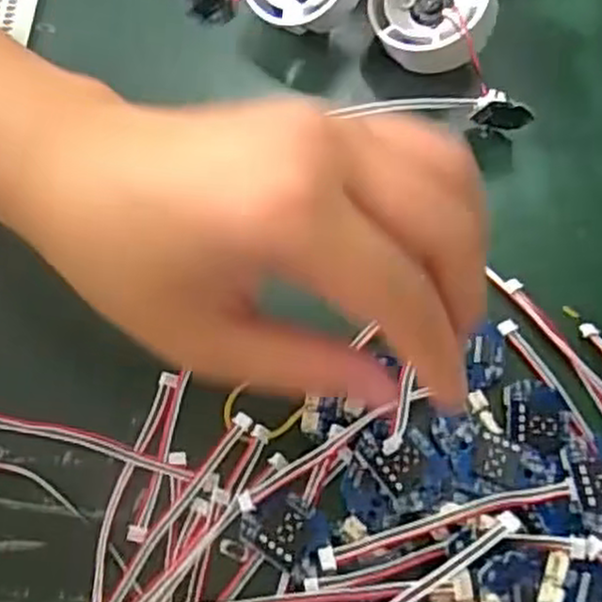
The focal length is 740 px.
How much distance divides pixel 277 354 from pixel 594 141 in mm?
206

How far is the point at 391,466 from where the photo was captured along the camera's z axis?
256 mm

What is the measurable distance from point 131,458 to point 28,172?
11.5cm

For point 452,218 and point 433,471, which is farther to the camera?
point 433,471

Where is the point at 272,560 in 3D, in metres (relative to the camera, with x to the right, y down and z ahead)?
(-0.010, 0.081, 0.251)

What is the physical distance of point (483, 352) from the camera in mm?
285

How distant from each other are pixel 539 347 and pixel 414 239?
12.7 centimetres

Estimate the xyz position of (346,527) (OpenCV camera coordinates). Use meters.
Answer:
(0.014, 0.071, 0.254)

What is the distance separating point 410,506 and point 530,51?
0.709ft

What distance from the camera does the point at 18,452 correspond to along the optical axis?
26.3 centimetres

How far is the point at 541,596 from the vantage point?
0.243 metres

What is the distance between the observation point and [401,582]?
244mm

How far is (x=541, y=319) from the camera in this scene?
0.963 feet

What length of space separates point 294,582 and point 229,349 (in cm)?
9.2

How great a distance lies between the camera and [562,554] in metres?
0.250

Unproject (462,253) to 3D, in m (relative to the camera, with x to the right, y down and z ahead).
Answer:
(0.040, -0.013, 0.189)

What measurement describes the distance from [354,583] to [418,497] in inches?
1.33

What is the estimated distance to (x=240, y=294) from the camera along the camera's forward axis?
18.7cm

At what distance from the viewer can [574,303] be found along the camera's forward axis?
0.296 metres
